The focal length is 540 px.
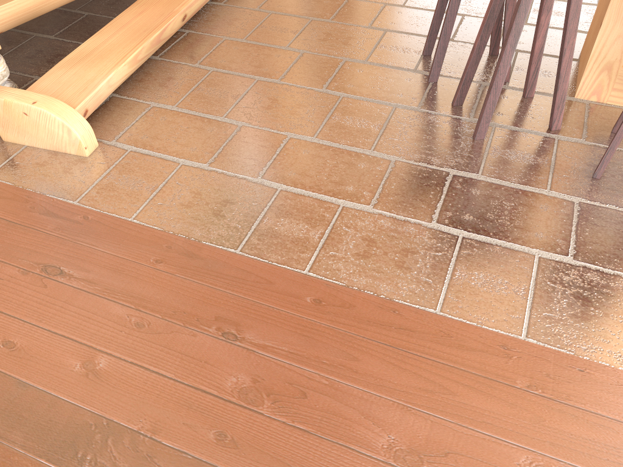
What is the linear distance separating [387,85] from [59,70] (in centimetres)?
176

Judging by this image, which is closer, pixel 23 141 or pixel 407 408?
pixel 407 408

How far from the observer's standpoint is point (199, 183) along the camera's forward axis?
2484mm

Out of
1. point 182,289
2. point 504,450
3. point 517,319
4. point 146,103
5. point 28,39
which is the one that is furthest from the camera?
point 28,39

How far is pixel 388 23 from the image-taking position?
11.7 ft

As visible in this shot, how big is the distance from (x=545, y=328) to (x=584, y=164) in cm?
100

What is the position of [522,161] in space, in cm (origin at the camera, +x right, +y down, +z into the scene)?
(99, -34, 253)

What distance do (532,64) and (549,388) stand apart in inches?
67.9

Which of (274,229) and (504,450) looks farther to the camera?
(274,229)

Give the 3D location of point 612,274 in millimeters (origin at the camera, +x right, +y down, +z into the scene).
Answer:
(1146, 156, 2051)

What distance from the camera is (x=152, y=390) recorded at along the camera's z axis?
1769mm

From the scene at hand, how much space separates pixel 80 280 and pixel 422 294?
132 centimetres

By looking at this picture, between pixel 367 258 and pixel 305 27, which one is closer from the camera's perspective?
pixel 367 258

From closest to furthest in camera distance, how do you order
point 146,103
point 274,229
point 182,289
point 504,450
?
point 504,450 → point 182,289 → point 274,229 → point 146,103

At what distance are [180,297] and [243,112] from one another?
1233 millimetres

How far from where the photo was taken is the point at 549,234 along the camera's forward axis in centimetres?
220

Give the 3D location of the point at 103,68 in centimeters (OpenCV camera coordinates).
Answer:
(-110, -87, 285)

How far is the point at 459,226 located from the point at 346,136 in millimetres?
780

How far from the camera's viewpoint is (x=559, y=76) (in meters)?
2.49

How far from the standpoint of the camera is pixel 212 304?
6.58 ft

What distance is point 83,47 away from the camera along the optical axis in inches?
119

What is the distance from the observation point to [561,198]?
92.5 inches

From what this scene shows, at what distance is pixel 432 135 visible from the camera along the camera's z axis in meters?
2.69
